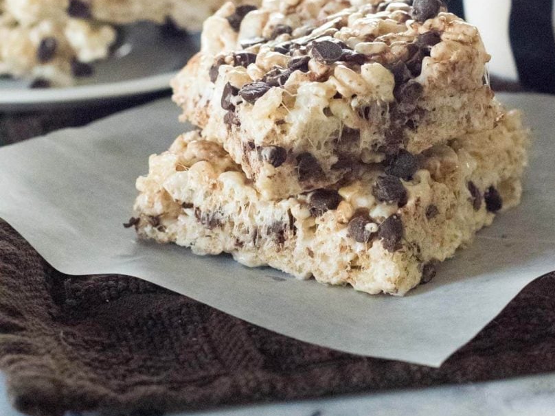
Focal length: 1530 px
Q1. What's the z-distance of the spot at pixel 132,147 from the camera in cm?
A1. 37.8

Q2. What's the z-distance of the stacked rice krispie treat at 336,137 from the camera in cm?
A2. 31.1

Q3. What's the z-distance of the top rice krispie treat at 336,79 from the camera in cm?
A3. 31.2

